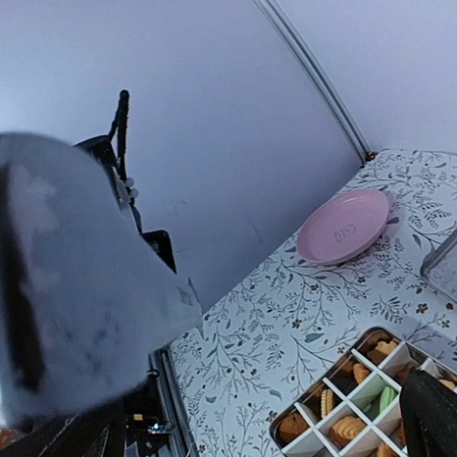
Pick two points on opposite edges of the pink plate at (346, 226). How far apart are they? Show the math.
Physical span ≈ 19.6 cm
Opposite edges: (297, 250), (388, 205)
Span in pixels = √((388 − 297)² + (250 − 205)²) = 102 px
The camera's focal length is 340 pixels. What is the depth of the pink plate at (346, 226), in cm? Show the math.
Distance from the camera = focal length × physical span / span in pixels = 340 × 19.6 / 102 = 65.3 cm
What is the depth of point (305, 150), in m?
0.803
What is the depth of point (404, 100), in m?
0.607
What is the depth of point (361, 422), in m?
0.298
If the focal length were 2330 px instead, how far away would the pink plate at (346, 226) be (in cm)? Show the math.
Distance from the camera = focal length × physical span / span in pixels = 2330 × 19.6 / 102 = 447.7 cm
